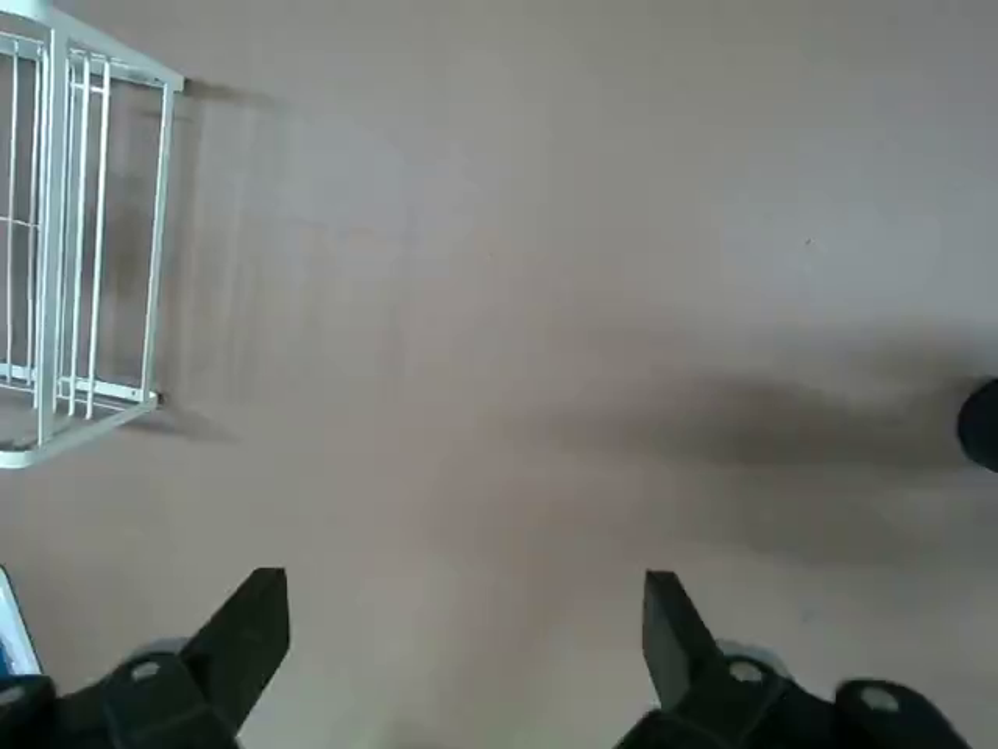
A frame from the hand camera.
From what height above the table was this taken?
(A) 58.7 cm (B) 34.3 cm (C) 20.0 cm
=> A
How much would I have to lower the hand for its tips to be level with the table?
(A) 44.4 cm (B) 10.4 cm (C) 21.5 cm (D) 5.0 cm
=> A
